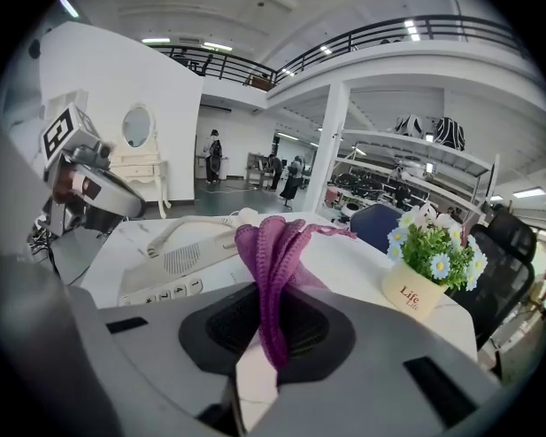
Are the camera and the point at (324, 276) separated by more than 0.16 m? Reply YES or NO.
YES
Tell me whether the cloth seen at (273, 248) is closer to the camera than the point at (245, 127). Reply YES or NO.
YES
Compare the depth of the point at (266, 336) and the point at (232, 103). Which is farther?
The point at (232, 103)
